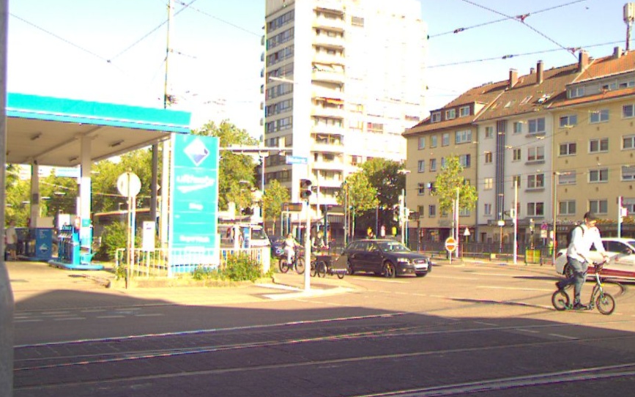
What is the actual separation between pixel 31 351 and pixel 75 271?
14.3m

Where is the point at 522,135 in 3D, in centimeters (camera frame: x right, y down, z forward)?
(2144, -629, 7676)

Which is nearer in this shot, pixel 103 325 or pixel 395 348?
pixel 395 348

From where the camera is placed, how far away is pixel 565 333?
9.90 metres

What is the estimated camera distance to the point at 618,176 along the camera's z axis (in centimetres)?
6716

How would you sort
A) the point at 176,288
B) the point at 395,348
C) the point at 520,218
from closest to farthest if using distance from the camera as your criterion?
the point at 395,348, the point at 176,288, the point at 520,218

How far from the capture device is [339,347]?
8346 millimetres

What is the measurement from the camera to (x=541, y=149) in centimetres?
7456

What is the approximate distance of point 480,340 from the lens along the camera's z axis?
927 centimetres

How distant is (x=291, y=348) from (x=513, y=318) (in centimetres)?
476

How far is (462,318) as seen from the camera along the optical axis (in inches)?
444

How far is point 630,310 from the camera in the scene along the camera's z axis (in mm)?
13303

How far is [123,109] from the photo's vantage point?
75.6 feet

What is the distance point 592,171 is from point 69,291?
6333cm

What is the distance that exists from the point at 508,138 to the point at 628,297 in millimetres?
64629

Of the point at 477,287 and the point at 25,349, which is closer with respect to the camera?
the point at 25,349

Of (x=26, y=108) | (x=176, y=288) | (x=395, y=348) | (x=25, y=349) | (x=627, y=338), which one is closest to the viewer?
(x=25, y=349)

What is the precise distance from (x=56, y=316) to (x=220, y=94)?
858 inches

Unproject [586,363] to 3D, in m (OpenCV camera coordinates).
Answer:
(2.86, 1.70, 7.73)

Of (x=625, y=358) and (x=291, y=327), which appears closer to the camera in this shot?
(x=625, y=358)

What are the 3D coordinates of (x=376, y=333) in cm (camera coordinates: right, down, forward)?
(76, 172, 944)

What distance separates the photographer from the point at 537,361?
7746 millimetres

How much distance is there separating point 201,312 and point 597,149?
63.9m
